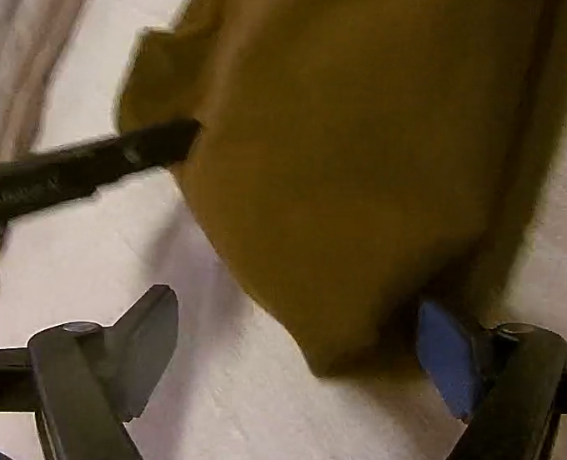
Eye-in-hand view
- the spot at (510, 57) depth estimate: 13.9cm.
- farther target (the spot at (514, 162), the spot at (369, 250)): The spot at (369, 250).
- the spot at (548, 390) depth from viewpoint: 7.8cm.
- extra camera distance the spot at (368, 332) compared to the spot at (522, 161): 2.8cm.
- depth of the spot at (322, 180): 18.5cm.
